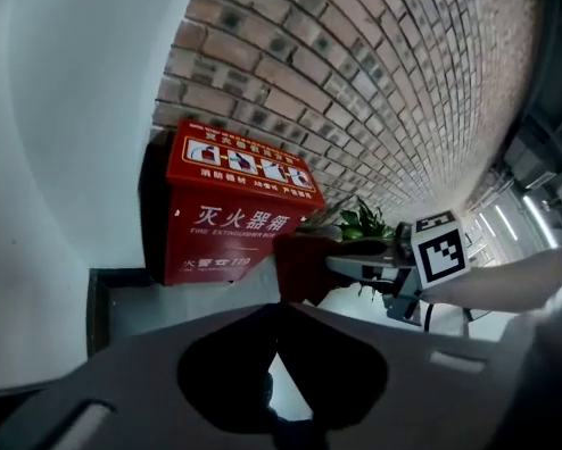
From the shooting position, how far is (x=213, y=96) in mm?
315

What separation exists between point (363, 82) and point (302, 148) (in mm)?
285

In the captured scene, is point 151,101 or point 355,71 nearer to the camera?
point 151,101

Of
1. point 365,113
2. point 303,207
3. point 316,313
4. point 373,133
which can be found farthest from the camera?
point 373,133

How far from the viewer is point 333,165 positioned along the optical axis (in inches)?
26.66

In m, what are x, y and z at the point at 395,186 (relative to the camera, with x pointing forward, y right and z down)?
(1.099, 0.830, -0.272)

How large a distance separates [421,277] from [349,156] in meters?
0.623

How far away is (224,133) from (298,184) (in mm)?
215

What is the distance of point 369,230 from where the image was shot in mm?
819

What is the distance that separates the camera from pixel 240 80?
12.05 inches

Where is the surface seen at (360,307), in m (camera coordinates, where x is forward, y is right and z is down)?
(1.208, 0.619, 0.648)

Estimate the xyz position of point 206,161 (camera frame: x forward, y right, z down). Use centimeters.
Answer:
(28.2, -13.4, -11.4)

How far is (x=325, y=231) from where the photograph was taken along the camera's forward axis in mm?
1291

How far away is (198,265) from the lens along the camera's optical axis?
1.710 feet

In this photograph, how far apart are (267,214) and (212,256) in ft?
0.773

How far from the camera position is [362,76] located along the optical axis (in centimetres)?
37.2

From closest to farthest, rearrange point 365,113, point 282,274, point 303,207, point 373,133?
point 282,274
point 303,207
point 365,113
point 373,133

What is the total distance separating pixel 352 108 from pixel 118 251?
811 millimetres

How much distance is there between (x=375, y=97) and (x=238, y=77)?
0.442 metres

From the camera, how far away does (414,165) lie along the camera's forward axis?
0.936m

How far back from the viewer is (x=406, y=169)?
946 millimetres

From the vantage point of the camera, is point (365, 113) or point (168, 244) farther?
point (365, 113)

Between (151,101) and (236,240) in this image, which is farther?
(236,240)
